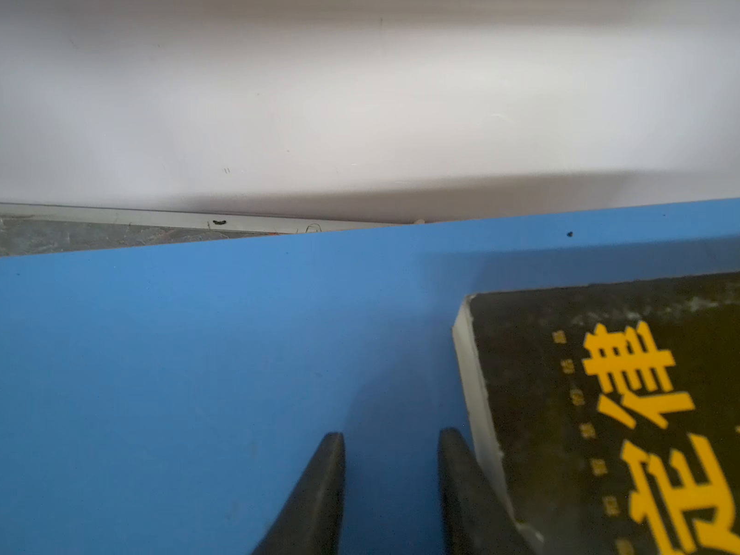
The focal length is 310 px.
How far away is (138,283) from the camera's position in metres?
0.136

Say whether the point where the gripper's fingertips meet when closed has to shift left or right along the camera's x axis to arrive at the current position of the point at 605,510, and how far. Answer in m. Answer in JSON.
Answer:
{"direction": "right", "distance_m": 0.052}

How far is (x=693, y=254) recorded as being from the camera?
0.400ft

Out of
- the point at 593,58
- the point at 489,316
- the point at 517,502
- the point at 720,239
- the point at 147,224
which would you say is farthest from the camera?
the point at 147,224

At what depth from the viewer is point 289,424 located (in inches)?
4.18

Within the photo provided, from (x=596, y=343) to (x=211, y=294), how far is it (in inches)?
5.46

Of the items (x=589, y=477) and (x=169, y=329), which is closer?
(x=589, y=477)

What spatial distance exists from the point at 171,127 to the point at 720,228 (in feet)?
1.237

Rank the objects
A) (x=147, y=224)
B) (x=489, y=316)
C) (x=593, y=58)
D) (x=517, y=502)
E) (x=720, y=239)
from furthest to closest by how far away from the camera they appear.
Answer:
(x=147, y=224), (x=593, y=58), (x=720, y=239), (x=489, y=316), (x=517, y=502)

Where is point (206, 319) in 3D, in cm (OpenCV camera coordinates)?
(-6.3, 1.5, 12.6)

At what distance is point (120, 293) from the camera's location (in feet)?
0.445

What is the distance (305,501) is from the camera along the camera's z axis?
0.222ft

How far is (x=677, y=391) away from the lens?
0.083 meters

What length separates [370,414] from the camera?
105mm

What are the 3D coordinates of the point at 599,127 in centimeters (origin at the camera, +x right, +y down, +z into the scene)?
(18.4, -11.2, 23.8)

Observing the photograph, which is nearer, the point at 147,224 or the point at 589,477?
the point at 589,477

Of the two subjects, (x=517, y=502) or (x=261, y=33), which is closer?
(x=517, y=502)

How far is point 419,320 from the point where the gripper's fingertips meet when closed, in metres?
0.044

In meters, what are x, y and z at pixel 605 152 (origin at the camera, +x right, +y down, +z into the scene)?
(0.201, -0.099, 0.253)

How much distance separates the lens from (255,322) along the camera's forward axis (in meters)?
0.123

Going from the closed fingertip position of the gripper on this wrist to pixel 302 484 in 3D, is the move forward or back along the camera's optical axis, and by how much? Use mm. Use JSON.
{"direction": "back", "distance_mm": 22}

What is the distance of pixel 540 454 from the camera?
0.253 feet

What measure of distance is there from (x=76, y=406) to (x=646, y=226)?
234mm

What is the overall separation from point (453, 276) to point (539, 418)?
0.057 metres

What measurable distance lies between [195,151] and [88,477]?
270mm

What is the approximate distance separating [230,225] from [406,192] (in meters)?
0.195

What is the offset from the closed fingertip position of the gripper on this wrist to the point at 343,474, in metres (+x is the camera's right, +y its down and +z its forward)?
(-0.012, 0.007, 0.004)
